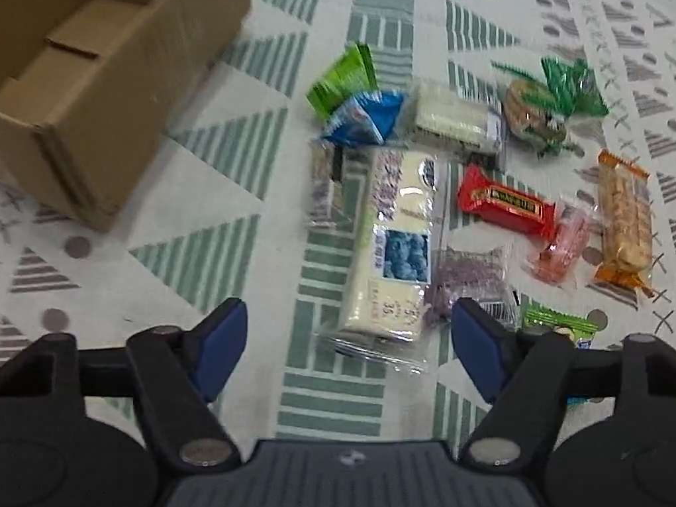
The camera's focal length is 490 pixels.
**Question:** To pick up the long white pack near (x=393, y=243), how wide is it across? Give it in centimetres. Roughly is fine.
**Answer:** 4 centimetres

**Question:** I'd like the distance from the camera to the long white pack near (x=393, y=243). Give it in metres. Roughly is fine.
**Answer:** 0.26 metres

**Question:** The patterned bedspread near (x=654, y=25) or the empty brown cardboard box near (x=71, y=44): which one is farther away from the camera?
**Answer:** The patterned bedspread

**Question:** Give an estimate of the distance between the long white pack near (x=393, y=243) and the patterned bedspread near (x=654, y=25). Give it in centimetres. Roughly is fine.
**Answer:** 44 centimetres

